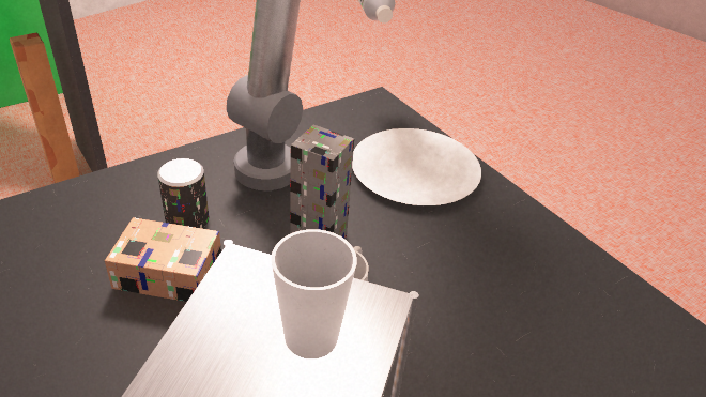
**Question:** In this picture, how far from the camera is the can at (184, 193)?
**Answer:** I'd estimate 38.8 in.

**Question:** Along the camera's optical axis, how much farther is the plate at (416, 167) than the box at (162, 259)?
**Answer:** Close to 12.5 in.

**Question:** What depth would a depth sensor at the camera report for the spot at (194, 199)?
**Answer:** The camera is 39.5 in from the spot at (194, 199).

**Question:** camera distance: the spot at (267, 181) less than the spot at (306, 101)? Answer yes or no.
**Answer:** Yes

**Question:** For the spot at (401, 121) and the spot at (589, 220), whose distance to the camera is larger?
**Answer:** The spot at (589, 220).

